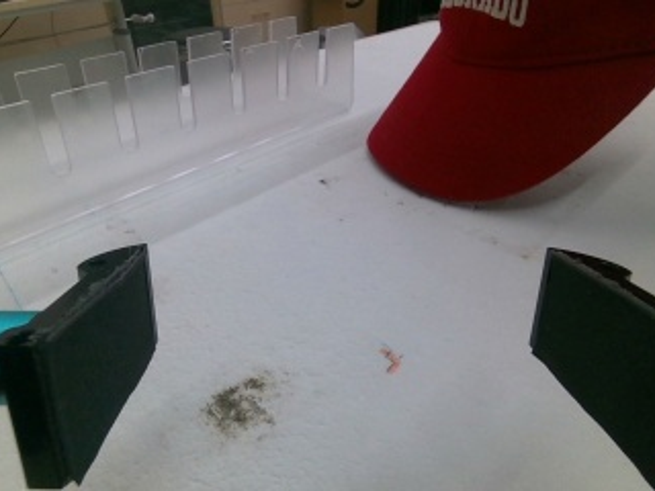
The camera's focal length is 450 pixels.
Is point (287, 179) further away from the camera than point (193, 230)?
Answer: yes
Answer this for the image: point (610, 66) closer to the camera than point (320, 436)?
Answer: no
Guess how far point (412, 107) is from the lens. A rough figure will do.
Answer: About 27cm from the camera.
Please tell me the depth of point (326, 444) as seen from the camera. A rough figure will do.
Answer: That's 14cm.
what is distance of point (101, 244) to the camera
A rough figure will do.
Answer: Estimated at 22cm.
